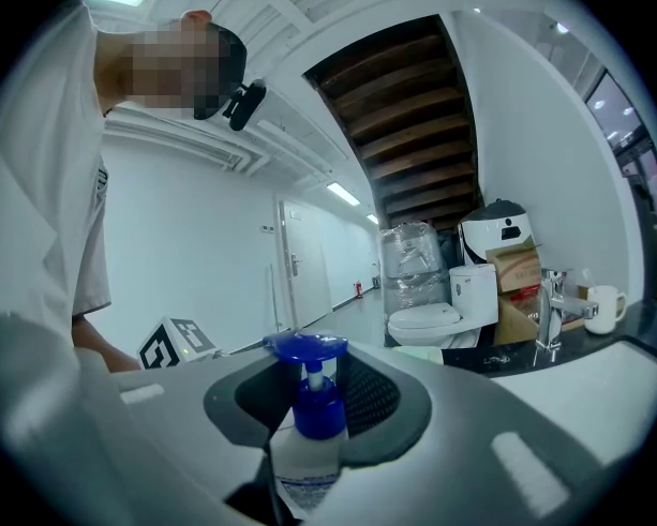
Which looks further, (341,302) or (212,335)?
(341,302)

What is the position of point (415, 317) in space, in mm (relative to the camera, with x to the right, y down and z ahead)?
(520, 326, 877)

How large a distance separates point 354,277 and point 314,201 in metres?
1.936

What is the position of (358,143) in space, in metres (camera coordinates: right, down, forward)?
(0.318, -1.258, 1.463)

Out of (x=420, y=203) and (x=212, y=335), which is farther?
(x=420, y=203)

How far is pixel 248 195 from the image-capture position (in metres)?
1.884

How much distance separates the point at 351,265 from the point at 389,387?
3738mm

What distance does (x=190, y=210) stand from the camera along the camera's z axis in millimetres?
1299

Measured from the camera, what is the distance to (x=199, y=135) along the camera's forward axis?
110.5 centimetres

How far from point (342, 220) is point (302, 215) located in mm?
1399

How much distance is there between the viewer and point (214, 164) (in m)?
1.530

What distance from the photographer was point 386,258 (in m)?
1.325

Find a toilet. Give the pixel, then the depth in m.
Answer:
(437,313), 0.808 m

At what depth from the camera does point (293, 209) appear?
248.2 centimetres

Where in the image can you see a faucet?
(550, 304)

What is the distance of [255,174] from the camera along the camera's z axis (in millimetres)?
2009

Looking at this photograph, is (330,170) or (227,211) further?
(330,170)

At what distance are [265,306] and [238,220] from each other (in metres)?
1.097

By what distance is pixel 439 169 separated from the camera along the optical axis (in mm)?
1461

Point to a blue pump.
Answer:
(308, 350)
